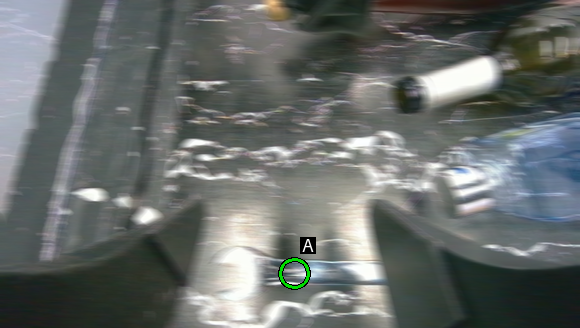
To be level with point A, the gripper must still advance 0.009 meters.
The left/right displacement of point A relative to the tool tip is 0.005 meters to the right.
